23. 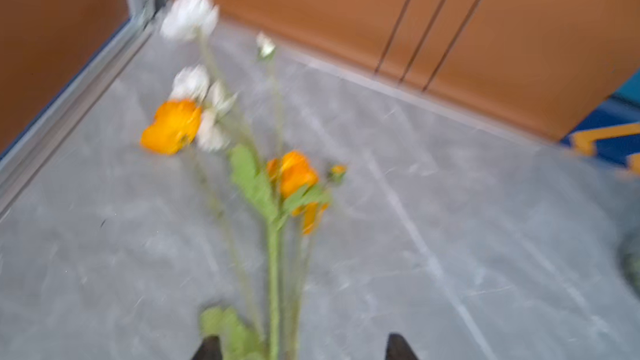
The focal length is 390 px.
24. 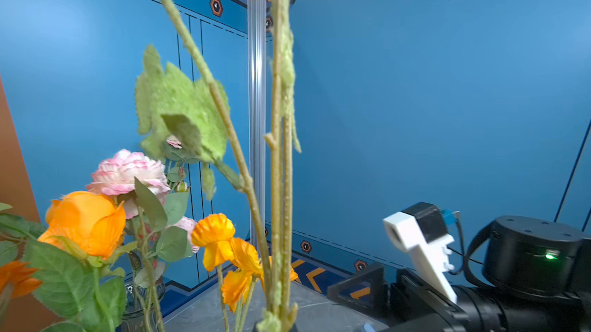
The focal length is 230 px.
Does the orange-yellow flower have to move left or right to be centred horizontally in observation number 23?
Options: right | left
right
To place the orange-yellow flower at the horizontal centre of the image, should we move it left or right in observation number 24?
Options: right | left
right
